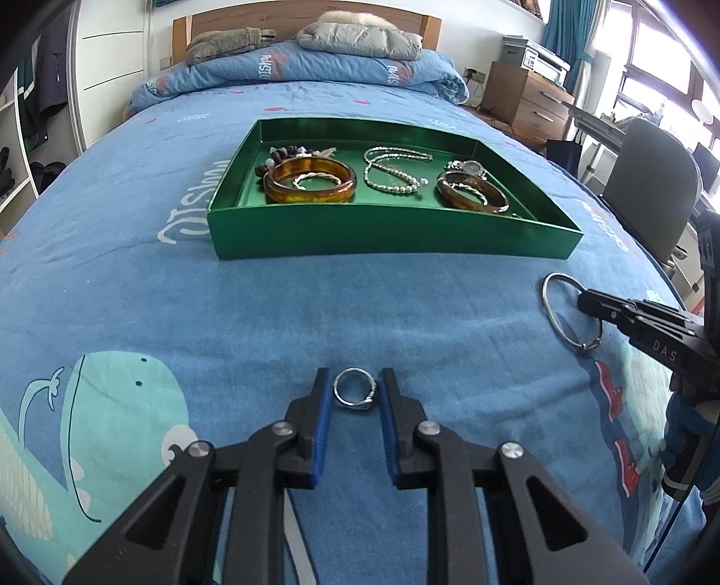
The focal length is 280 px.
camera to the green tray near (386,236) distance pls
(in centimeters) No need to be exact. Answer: ~16 centimeters
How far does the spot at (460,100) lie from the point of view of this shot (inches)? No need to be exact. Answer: ~40 inches
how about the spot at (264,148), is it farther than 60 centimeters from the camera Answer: no
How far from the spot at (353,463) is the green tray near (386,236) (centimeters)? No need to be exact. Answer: ~12 centimeters
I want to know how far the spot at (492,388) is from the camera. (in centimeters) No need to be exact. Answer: ~12 centimeters
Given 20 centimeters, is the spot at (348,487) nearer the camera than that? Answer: yes
